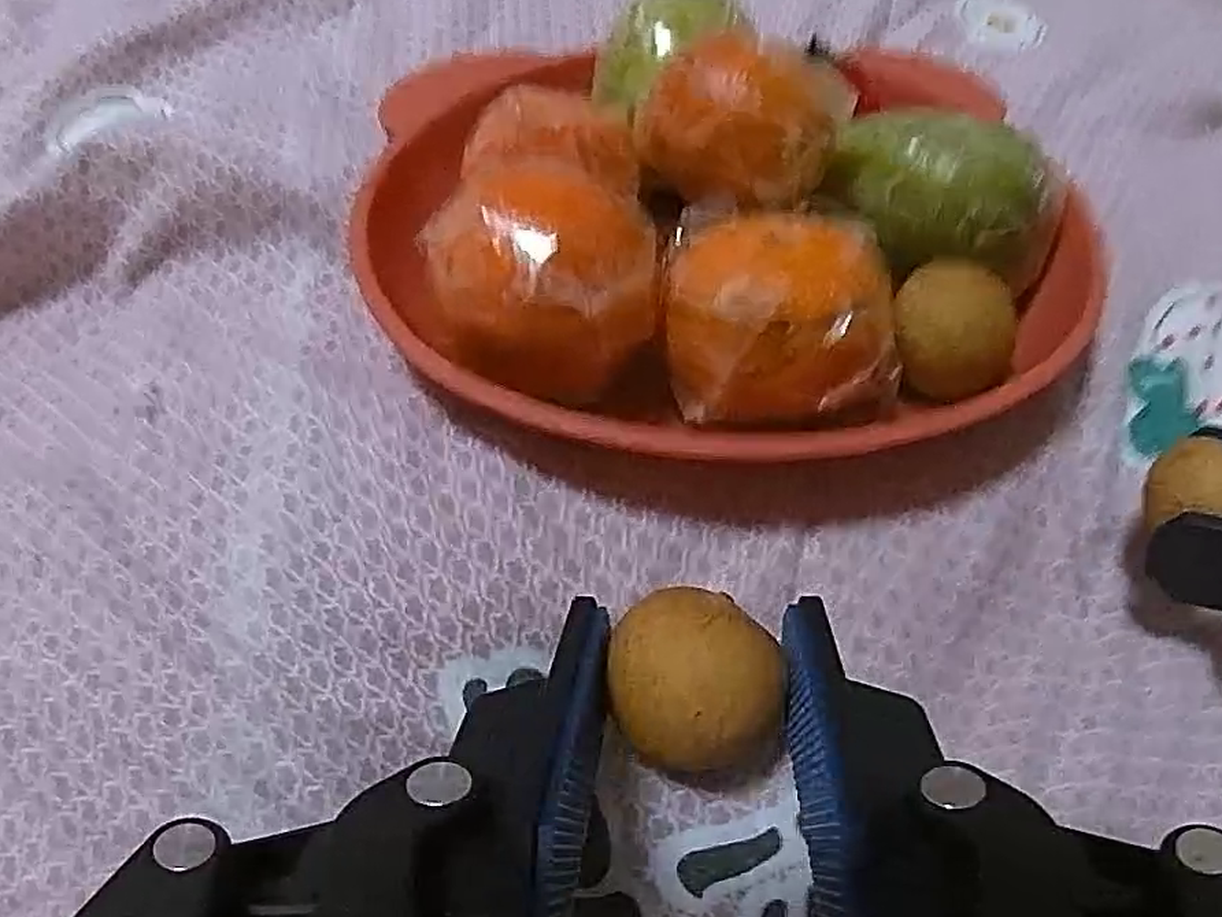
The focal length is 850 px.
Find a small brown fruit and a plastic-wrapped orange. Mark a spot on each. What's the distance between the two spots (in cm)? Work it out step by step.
Small brown fruit: at (695, 673), depth ≈ 10.9 cm
Plastic-wrapped orange: at (778, 326), depth ≈ 13.5 cm
Gap in the image plane ≈ 5.1 cm
Depth gap = 13.5 − 10.9 = 2.6 cm
Straight-line distance = √(gap in the image plane² + depth gap²) = √(5.1² + 2.6²) = 5.7 cm
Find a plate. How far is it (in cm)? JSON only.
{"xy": [436, 103], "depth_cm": 18.1}
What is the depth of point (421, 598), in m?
0.124
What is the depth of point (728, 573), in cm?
13.9
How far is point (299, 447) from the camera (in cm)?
13.4
